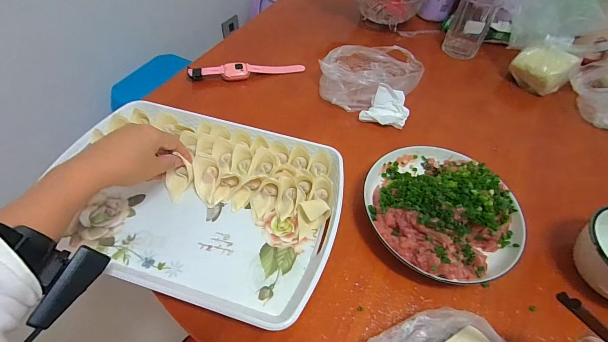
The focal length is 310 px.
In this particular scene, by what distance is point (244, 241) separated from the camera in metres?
0.385

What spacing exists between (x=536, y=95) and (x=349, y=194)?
47.7cm

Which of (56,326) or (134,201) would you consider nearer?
(134,201)

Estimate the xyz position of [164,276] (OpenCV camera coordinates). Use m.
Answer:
(-0.159, 0.119, 0.355)

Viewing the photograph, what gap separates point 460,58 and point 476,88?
10.2 centimetres

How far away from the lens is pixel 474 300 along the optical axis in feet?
1.192

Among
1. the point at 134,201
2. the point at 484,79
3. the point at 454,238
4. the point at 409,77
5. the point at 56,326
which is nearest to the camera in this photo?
the point at 454,238

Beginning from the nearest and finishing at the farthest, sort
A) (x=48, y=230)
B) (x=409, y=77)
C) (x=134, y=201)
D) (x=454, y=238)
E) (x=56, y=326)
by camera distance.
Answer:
(x=48, y=230)
(x=454, y=238)
(x=134, y=201)
(x=409, y=77)
(x=56, y=326)

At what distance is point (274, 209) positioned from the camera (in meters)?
0.412

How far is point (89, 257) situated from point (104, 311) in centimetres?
93.2

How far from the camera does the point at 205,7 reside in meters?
1.417

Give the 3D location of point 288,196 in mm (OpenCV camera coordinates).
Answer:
(-20, 33, 410)

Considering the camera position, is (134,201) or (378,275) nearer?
(378,275)

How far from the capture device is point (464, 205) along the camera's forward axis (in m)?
0.369

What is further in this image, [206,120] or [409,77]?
[409,77]

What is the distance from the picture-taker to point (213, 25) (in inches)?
58.97

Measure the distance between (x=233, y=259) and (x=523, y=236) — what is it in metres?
0.347

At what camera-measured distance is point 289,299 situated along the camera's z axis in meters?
0.347

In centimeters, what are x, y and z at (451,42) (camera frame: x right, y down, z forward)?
(32.8, -28.5, 69.7)

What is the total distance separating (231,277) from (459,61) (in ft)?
2.172

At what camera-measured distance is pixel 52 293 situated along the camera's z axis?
26.1 cm

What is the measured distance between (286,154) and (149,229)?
0.204 meters

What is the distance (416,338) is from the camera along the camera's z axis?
12.39 inches
